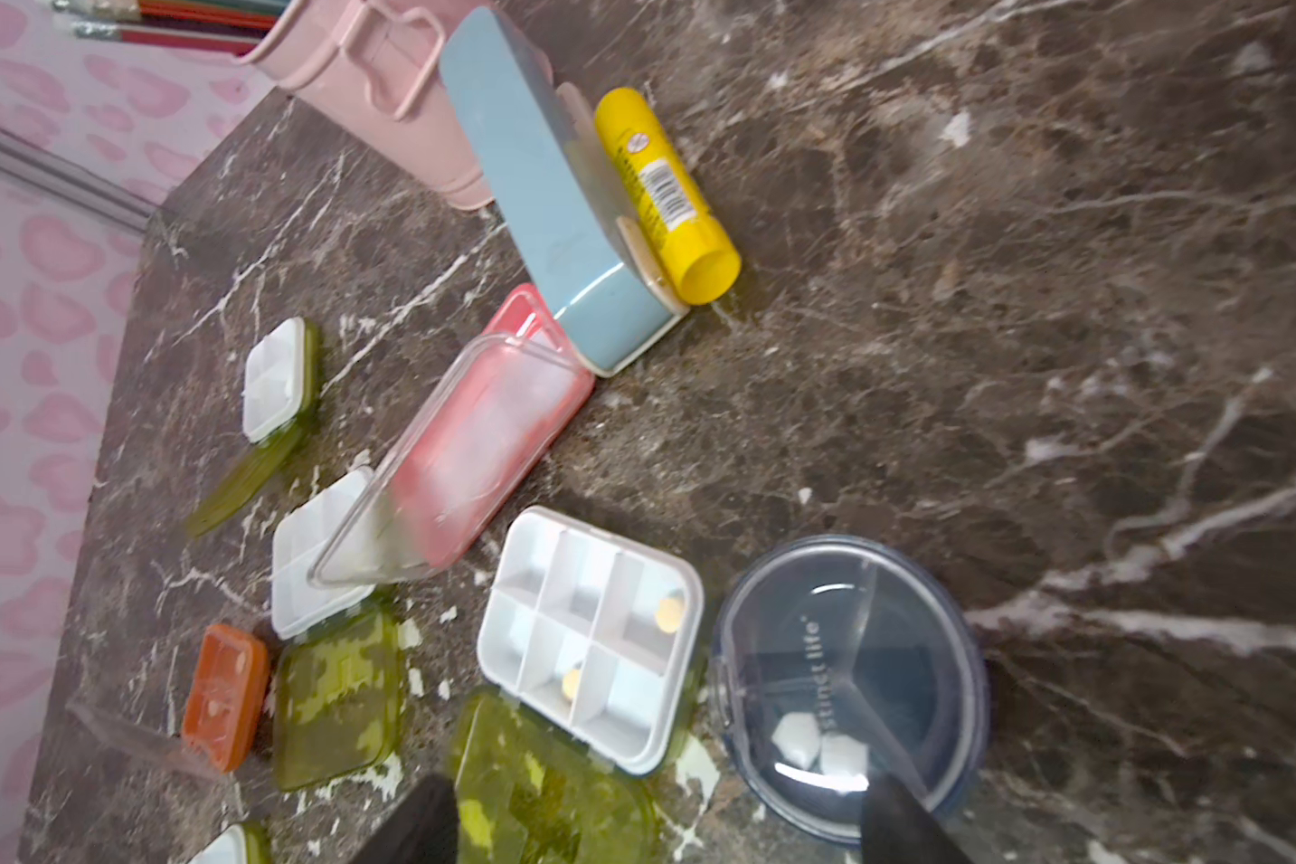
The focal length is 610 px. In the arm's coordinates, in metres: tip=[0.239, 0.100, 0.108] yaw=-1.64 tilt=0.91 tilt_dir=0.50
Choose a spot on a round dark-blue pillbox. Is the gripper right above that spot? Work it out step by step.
Round dark-blue pillbox: at (851, 678)
Where the gripper would land: (831, 740)
Error right in the picture ≈ 0.006 m
Error up in the picture ≈ 0.014 m
Picture right, in the arm's axes = (cos(yaw), sin(yaw)) = (cos(-1.64), sin(-1.64)) = (-0.069, -0.998)
Picture up, in the arm's axes = (-sin(yaw), cos(yaw)) = (0.998, -0.069)
Move = error right × picture right + error up × picture up = 0.006 × (-0.069, -0.998) + 0.014 × (0.998, -0.069) = (0.014, -0.007) m
Target = tip + move = (0.239, 0.100) + (0.014, -0.007) = (0.253, 0.093) m
Distance to move = √(0.014² + (-0.007)²) = 0.016 m
Lined up (within 0.02 m)? 0.016 < 0.02, so yes
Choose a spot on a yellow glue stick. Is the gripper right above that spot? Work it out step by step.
Yellow glue stick: at (669, 197)
Where the gripper would land: (831, 740)
Error right in the picture ≈ -0.046 m
Error up in the picture ≈ 0.170 m
Picture right, in the arm's axes = (cos(yaw), sin(yaw)) = (cos(-1.64), sin(-1.64)) = (-0.069, -0.998)
Picture up, in the arm's axes = (-sin(yaw), cos(yaw)) = (0.998, -0.069)
Move = error right × picture right + error up × picture up = -0.046 × (-0.069, -0.998) + 0.170 × (0.998, -0.069) = (0.173, 0.034) m
Target = tip + move = (0.239, 0.100) + (0.173, 0.034) = (0.412, 0.134) m
Distance to move = √(0.173² + 0.034²) = 0.176 m
Lined up (within 0.02 m)? 0.176 ≥ 0.02, so no
